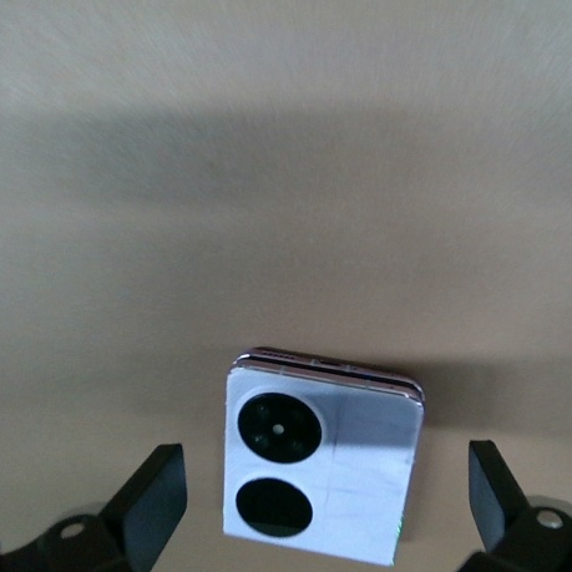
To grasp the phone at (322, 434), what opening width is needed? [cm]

7.1 centimetres

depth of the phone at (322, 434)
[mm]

178 millimetres

